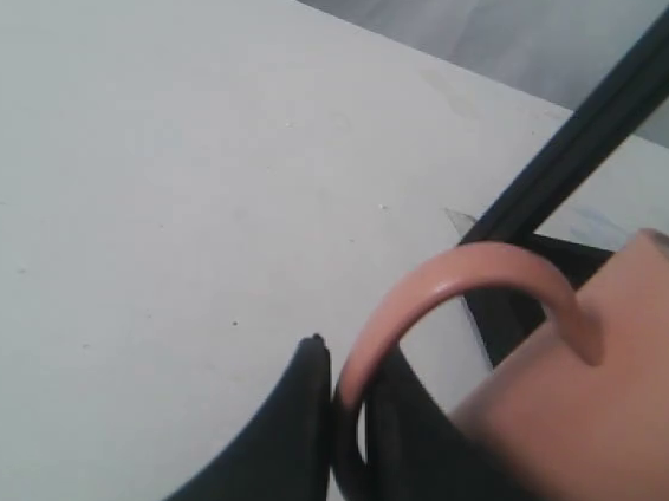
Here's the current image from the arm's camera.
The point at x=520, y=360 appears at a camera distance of 0.106 m.
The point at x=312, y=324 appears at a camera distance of 0.237 m.
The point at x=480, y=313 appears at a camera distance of 0.263 m.
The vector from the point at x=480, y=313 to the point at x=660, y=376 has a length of 0.179 m.
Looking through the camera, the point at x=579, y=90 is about 0.605 m away.
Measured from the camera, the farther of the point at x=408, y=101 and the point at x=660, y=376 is the point at x=408, y=101.
